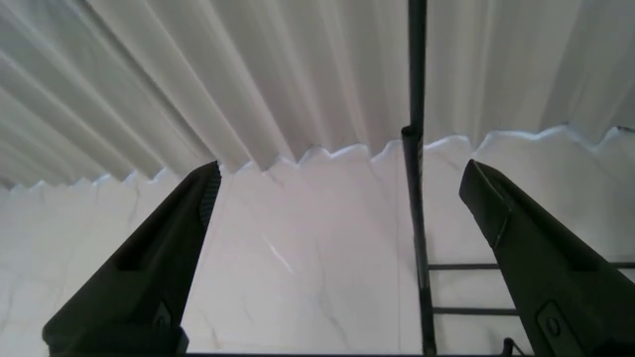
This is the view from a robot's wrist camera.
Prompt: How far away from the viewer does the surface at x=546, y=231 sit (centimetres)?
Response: 16.7

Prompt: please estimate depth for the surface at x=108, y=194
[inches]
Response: 69.9

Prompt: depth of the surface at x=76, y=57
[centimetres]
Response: 112.3

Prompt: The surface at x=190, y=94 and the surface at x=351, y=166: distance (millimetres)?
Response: 731

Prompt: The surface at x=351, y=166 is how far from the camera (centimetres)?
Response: 145.7

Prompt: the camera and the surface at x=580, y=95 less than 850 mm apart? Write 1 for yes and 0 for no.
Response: 0

